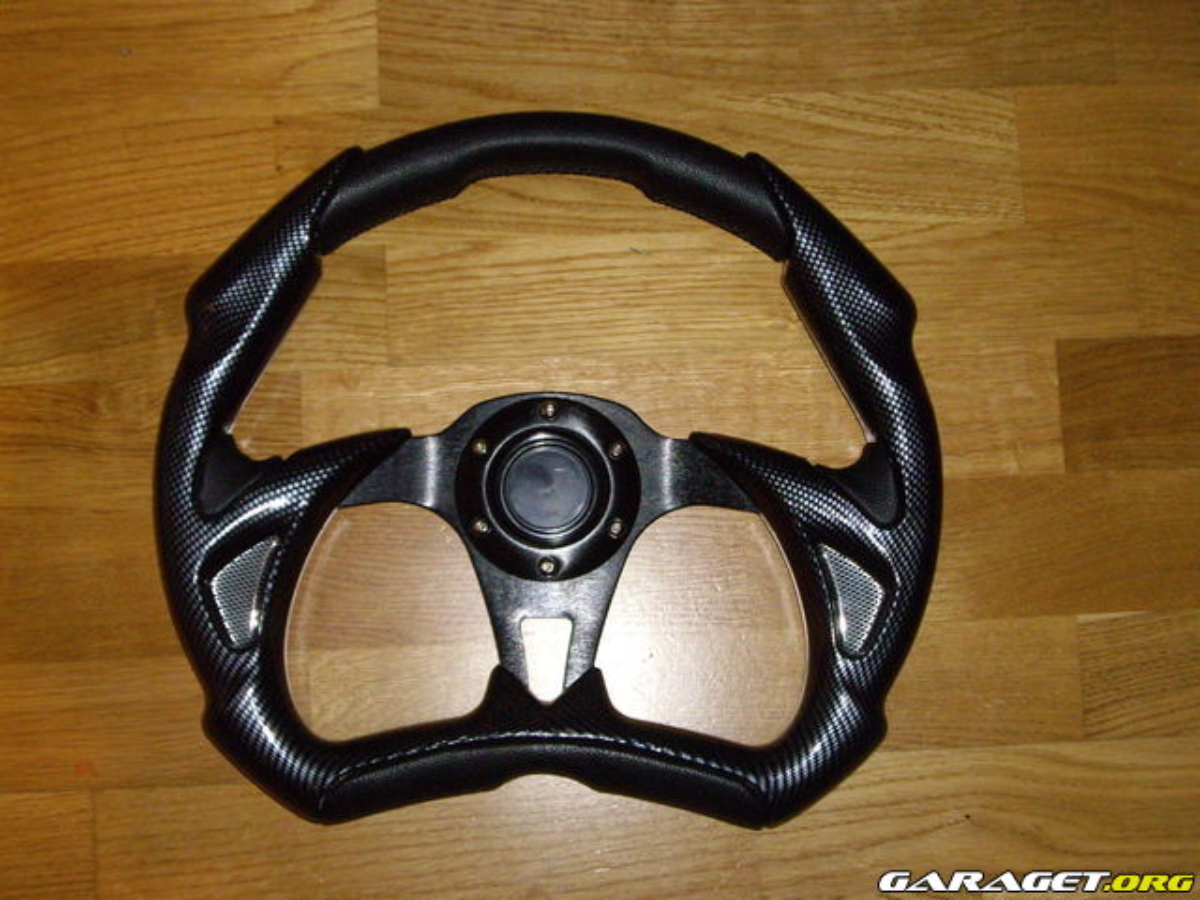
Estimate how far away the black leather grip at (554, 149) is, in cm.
87.5
